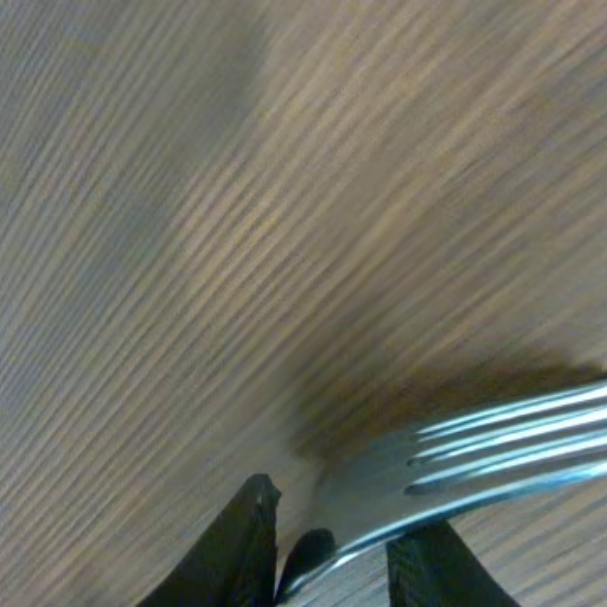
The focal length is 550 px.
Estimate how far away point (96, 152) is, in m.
0.109
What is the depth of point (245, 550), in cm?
6.7
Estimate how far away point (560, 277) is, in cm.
8.3
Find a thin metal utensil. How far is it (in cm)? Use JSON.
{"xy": [513, 449], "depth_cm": 8.6}
